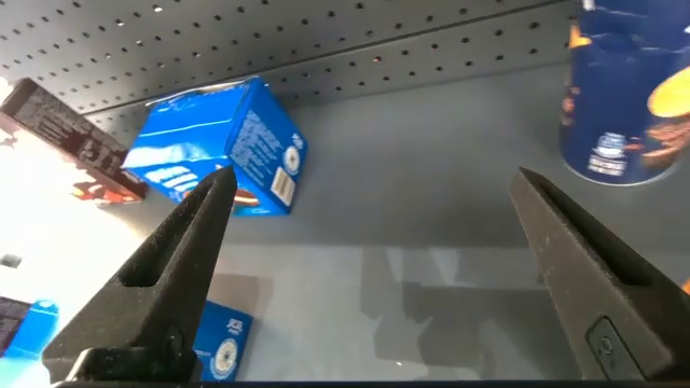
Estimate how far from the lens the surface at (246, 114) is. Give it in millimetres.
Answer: I'd say 258 millimetres.
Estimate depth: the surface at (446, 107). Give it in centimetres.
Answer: Estimated at 31.4 centimetres.
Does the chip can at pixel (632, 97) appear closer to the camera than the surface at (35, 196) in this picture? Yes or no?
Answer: yes
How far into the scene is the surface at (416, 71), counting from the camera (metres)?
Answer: It's roughly 0.323 metres from the lens.
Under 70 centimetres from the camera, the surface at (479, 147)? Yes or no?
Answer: yes
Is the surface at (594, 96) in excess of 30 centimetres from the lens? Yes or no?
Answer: no
